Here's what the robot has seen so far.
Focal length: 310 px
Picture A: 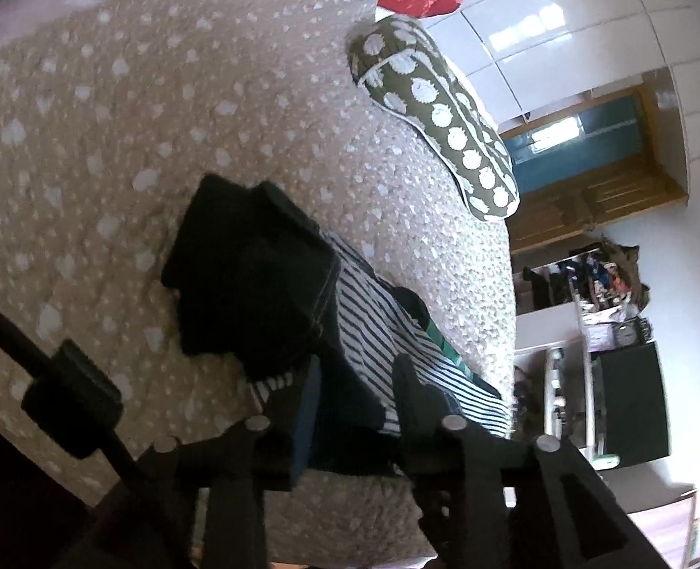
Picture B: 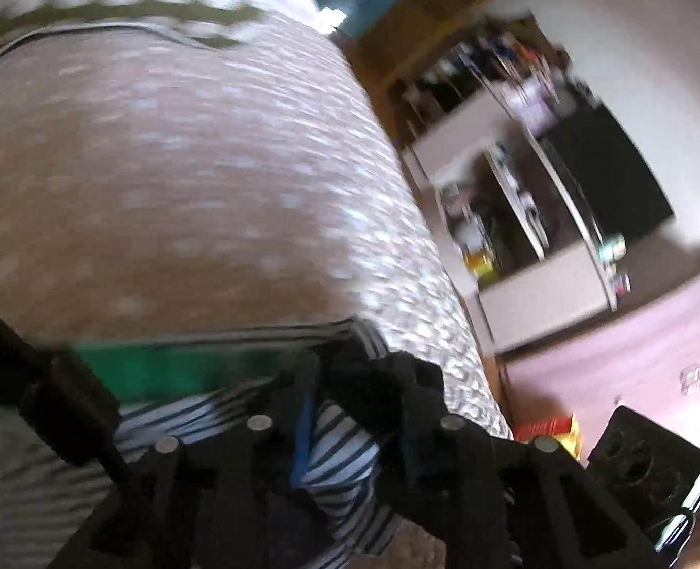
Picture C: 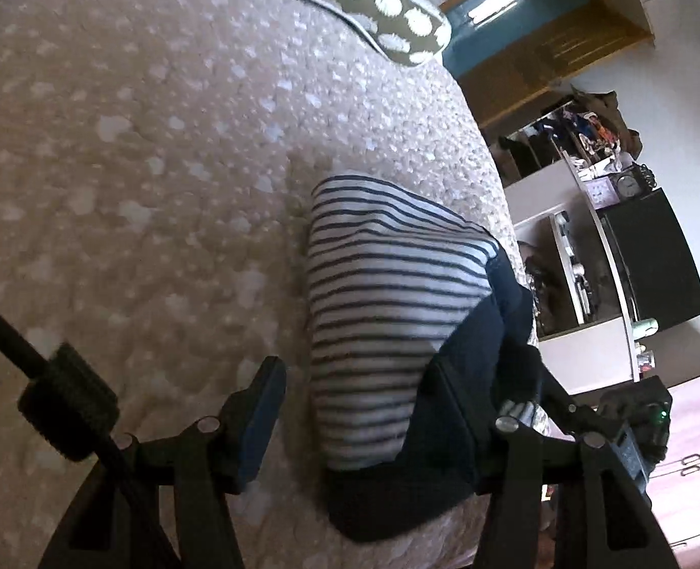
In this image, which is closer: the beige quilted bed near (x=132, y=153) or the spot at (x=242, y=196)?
the beige quilted bed near (x=132, y=153)

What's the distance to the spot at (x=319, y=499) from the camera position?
11.7 centimeters

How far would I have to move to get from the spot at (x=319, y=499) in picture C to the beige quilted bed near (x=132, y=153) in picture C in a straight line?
17.7 centimeters

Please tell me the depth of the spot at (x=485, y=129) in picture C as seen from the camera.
216.5 centimeters

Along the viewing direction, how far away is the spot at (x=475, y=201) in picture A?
53.0 centimeters

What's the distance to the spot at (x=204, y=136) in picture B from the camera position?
20.3 centimeters

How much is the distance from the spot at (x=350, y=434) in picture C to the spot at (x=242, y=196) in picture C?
11.6 centimeters

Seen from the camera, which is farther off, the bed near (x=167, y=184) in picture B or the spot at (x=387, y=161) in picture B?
the spot at (x=387, y=161) in picture B

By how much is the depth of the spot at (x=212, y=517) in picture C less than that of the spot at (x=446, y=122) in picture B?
138.5 centimeters

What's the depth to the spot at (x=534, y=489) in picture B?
5.4 centimeters

